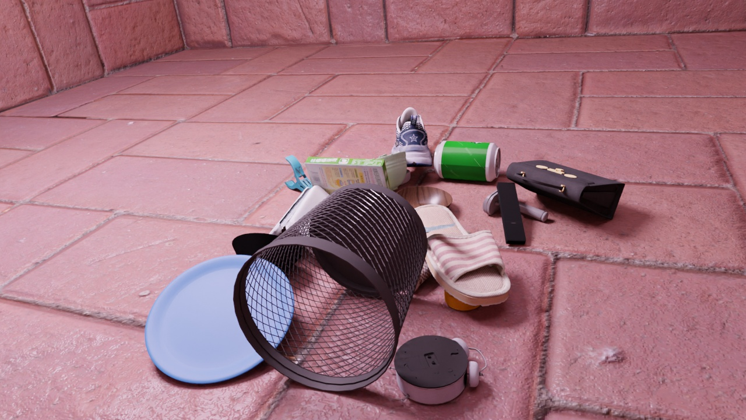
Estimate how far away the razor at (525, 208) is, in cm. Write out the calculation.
Edge pixels: (482, 204), (547, 212)
True span parallel to the image plane ~ 13.0 cm
Span in pixels = sqrt((547 - 482)**2 + (212 - 204)**2) = 65 px
Focal length ~ 530 px
Distance = focal length * true span / span in pixels = 530 * 13.0 / 65 = 106.0 cm
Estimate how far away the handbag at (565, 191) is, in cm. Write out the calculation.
Edge pixels: (507, 166), (618, 203)
True span parallel to the image plane ~ 22.1 cm
Span in pixels = sqrt((618 - 507)**2 + (203 - 166)**2) = 117 px
Distance = focal length * true span / span in pixels = 530 * 22.1 / 117 = 100.1 cm
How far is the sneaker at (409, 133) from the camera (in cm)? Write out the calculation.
Edge pixels: (408, 107), (421, 166)
True span parallel to the image plane ~ 14.9 cm
Span in pixels = sqrt((421 - 408)**2 + (166 - 107)**2) = 60 px
Distance = focal length * true span / span in pixels = 530 * 14.9 / 60 = 131.6 cm
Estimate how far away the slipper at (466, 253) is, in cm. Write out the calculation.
Edge pixels: (441, 205), (477, 306)
True span parallel to the image plane ~ 17.6 cm
Span in pixels = sqrt((477 - 441)**2 + (306 - 205)**2) = 107 px
Distance = focal length * true span / span in pixels = 530 * 17.6 / 107 = 87.2 cm
